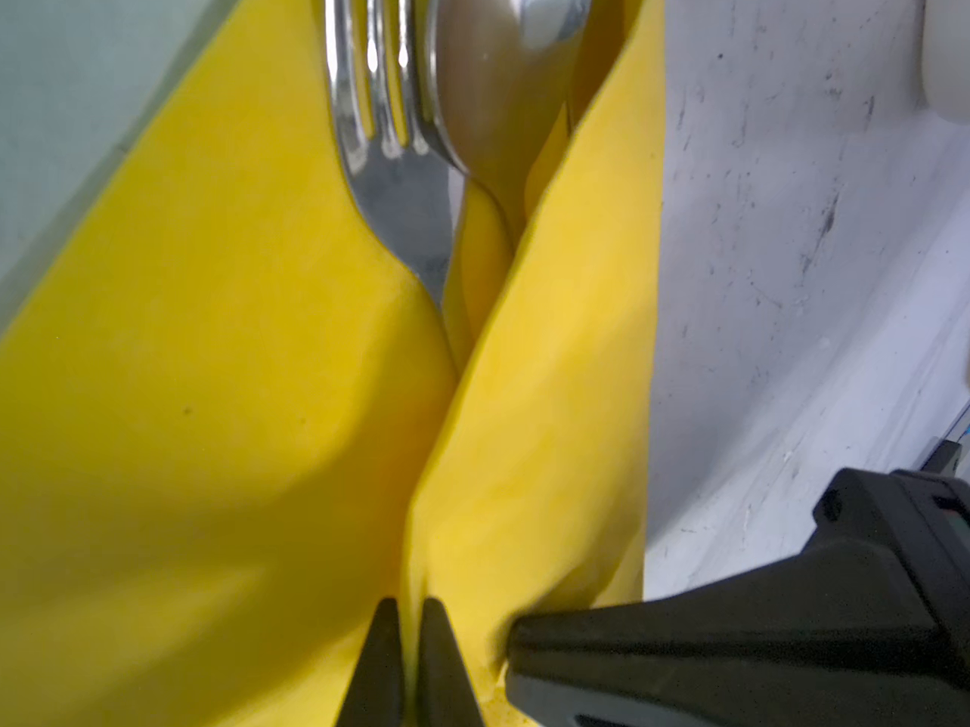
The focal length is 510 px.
Question: how far to the fork @ (385, 127) from gripper tips in each direction
In millimetres, please. Digits only. Positive means right and up and forward.
Answer: [-4, 80, 23]

